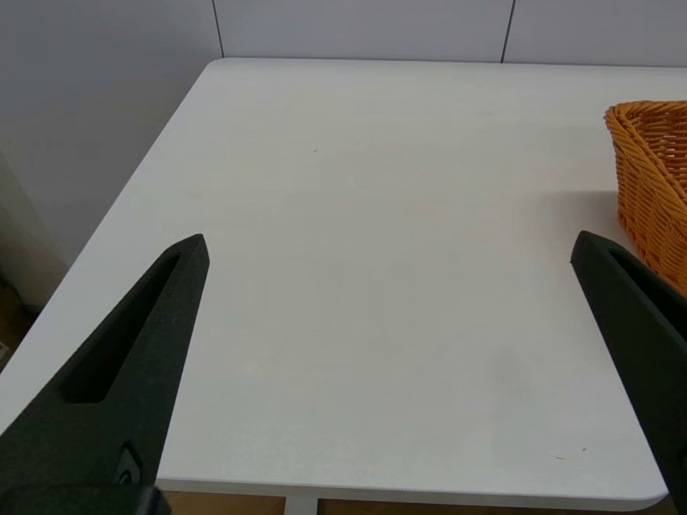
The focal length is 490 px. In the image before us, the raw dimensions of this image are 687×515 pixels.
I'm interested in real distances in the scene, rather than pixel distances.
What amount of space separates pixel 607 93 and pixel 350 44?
35.4 cm

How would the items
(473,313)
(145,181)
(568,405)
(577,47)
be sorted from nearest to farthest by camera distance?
1. (568,405)
2. (473,313)
3. (145,181)
4. (577,47)

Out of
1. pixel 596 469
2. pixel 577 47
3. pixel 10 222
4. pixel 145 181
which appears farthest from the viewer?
pixel 10 222

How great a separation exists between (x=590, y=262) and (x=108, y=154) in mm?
896

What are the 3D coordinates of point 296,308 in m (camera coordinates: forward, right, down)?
(0.359, -0.034, 0.037)

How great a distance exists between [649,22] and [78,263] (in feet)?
2.477

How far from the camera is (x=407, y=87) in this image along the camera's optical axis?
63.7cm

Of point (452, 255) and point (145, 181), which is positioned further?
point (145, 181)

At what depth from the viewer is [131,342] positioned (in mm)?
89

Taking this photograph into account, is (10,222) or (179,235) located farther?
(10,222)

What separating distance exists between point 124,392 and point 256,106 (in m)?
0.563

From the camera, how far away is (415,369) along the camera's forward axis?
31.8 centimetres

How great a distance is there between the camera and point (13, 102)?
2.640ft

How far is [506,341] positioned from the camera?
13.20 inches

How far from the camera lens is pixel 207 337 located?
342mm

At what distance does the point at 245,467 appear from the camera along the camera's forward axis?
27.5cm

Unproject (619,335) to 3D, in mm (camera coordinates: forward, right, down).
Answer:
(100, 58, 16)

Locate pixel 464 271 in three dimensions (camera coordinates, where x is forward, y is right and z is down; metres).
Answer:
(0.385, 0.096, 0.011)

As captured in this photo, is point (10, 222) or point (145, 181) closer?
point (145, 181)

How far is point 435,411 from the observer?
297 mm

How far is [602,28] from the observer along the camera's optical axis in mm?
659

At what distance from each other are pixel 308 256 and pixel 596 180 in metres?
0.303

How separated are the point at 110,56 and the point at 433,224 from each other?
0.587 m
